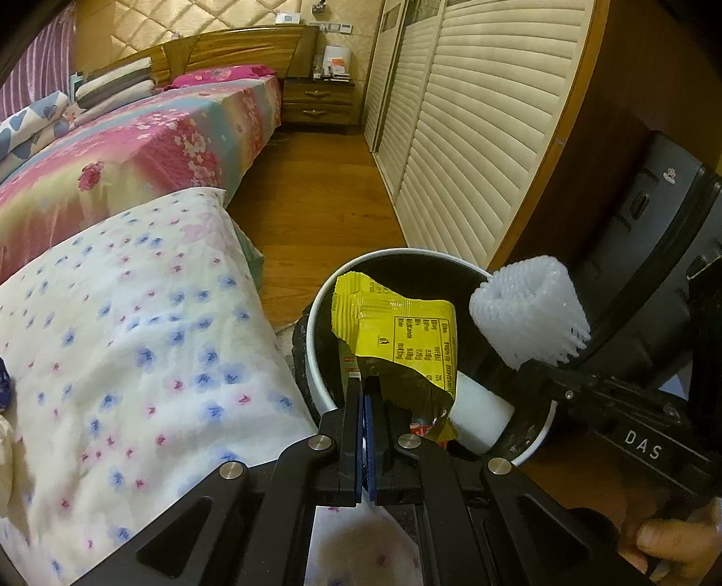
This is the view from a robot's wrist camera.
Checking the spot at x=401, y=96 against the spot at x=132, y=458, the farther from the camera turns out to be the spot at x=401, y=96.
In camera coordinates, the spot at x=331, y=180 has a depth of 145.1 centimeters.
The z-distance from the camera to the spot at x=347, y=167 is 161.9 centimeters.
When the spot at x=250, y=347 and the spot at x=328, y=92 are compared by camera distance, the farther is the spot at x=328, y=92.
Along the camera's viewing axis, the spot at x=361, y=535 is 10.2 centimeters out.
